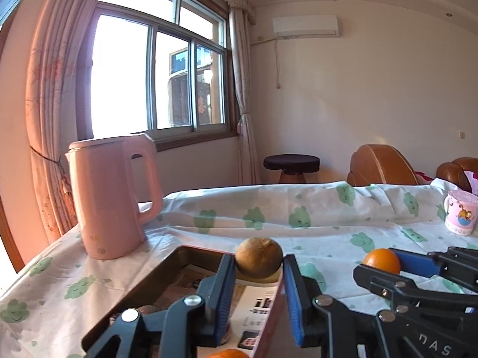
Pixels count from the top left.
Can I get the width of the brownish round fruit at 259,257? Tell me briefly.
Probably around 2.6 centimetres.
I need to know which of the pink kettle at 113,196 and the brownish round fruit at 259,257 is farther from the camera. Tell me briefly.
The pink kettle is farther.
